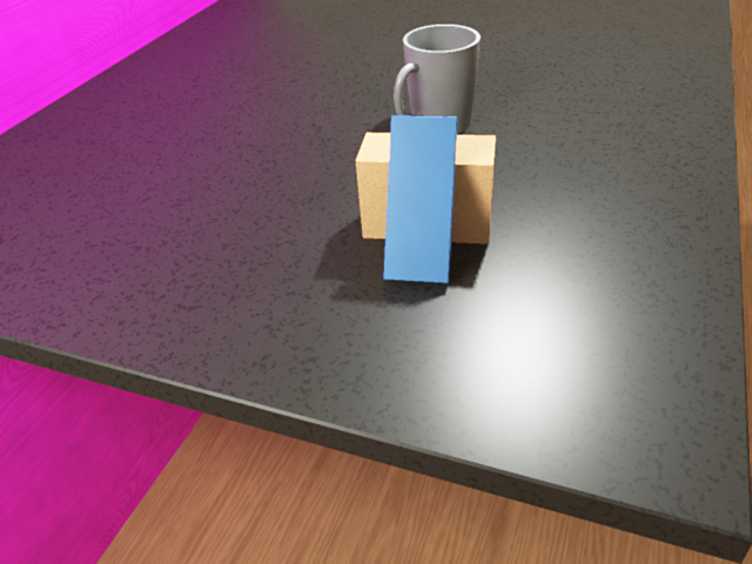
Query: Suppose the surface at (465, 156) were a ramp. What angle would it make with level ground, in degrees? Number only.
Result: 0
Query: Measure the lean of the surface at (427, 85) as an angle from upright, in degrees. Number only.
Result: 4
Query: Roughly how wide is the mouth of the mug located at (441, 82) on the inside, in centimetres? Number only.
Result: 8.0
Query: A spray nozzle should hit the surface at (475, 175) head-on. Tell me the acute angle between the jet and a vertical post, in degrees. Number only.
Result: 90
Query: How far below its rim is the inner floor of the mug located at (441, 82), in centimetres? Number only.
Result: 10.0
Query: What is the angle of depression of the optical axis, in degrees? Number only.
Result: 39
